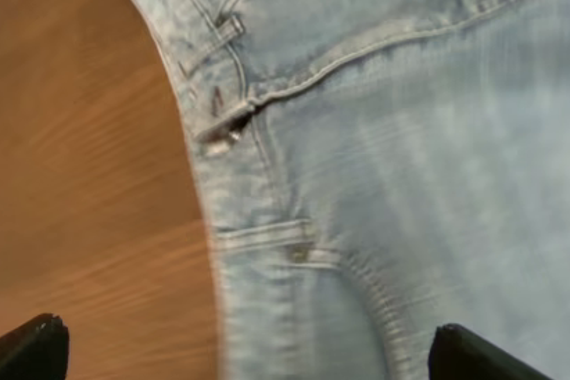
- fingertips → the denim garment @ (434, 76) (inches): 8.6
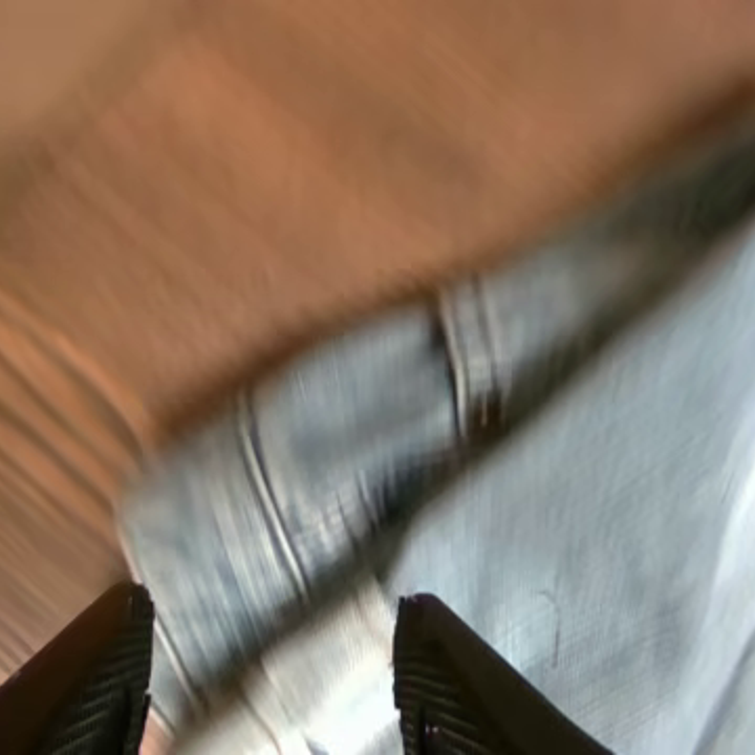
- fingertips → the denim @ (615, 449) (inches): 6.2
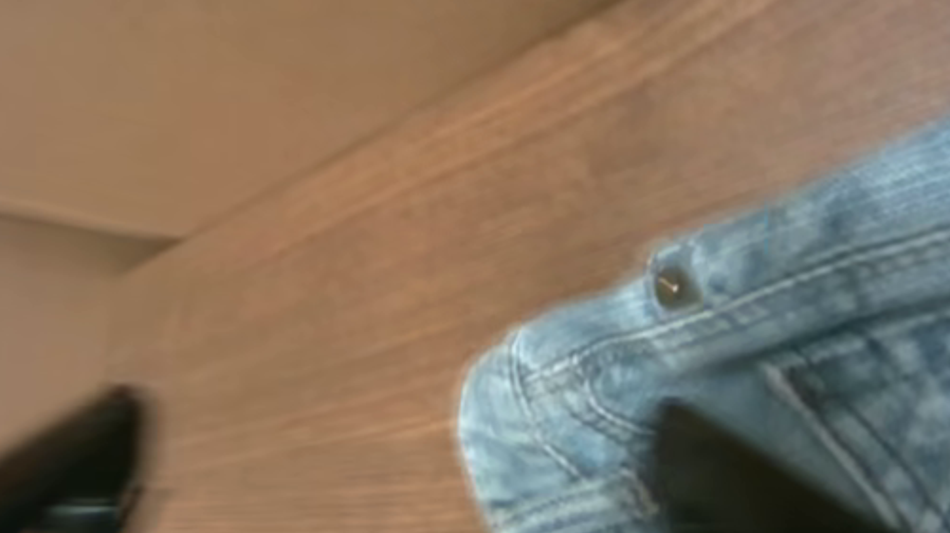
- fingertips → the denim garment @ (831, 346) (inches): 7.0
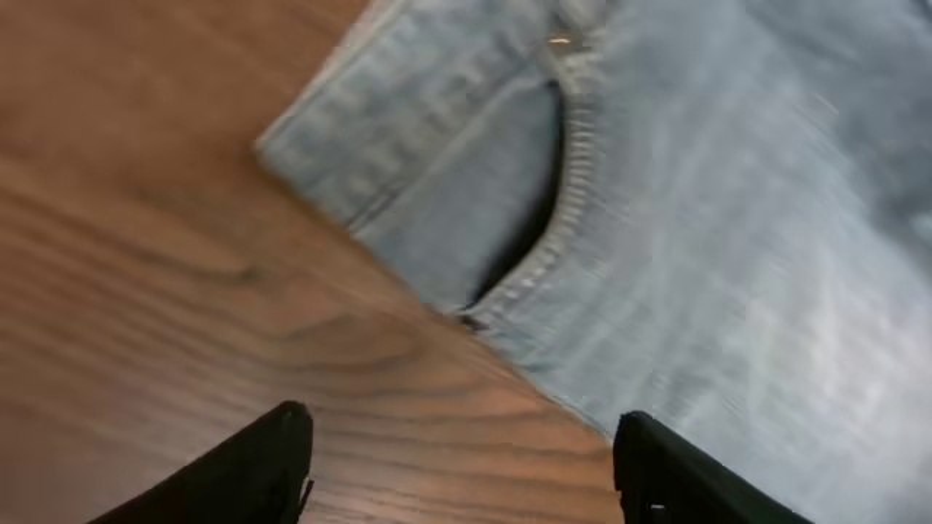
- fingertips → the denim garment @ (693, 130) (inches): 6.8
